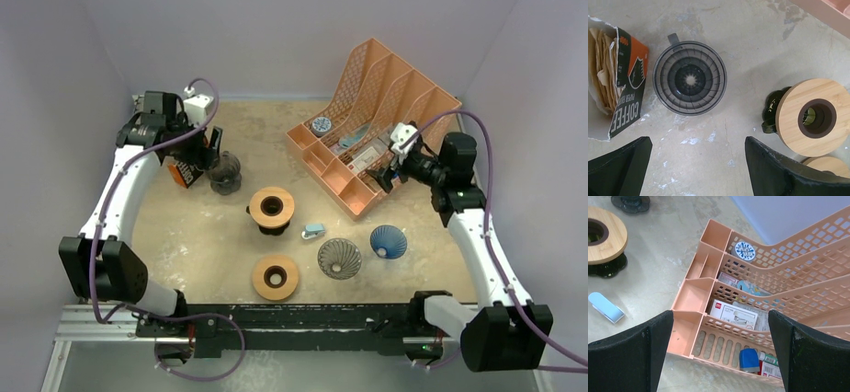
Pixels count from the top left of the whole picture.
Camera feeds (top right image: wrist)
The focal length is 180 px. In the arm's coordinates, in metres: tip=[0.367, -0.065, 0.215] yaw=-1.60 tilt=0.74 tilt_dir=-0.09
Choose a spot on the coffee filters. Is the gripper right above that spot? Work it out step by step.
Coffee filters: at (599, 64)
Going straight down, the gripper lands at: (695, 114)
Offset right in the image ≈ -0.118 m
Offset up in the image ≈ 0.076 m
Image right, in the arm's axes = (cos(yaw), sin(yaw)) = (cos(-1.60), sin(-1.60)) = (-0.029, -1.000)
Image up, in the arm's axes = (-sin(yaw), cos(yaw)) = (1.000, -0.029)
Move = offset right * image right + offset up * image up = -0.118 * (-0.029, -1.000) + 0.076 * (1.000, -0.029) = (0.079, 0.116) m
Target = tip + move = (0.367, -0.065) + (0.079, 0.116) = (0.446, 0.051) m
Length of the move = sqrt(0.079^2 + 0.116^2) = 0.140 m
Lined up (within 0.02 m)? 0.140 >= 0.02, so no
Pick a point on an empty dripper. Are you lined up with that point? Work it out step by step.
Empty dripper: at (690, 80)
Going straight down, the gripper lands at: (695, 114)
Offset right in the image ≈ -0.010 m
Offset up in the image ≈ 0.064 m
Image right, in the arm's axes = (cos(yaw), sin(yaw)) = (cos(-1.60), sin(-1.60)) = (-0.029, -1.000)
Image up, in the arm's axes = (-sin(yaw), cos(yaw)) = (1.000, -0.029)
Move = offset right * image right + offset up * image up = -0.010 * (-0.029, -1.000) + 0.064 * (1.000, -0.029) = (0.064, 0.008) m
Target = tip + move = (0.367, -0.065) + (0.064, 0.008) = (0.431, -0.057) m
Length of the move = sqrt(0.064^2 + 0.008^2) = 0.064 m
Lined up (within 0.02 m)? 0.064 >= 0.02, so no
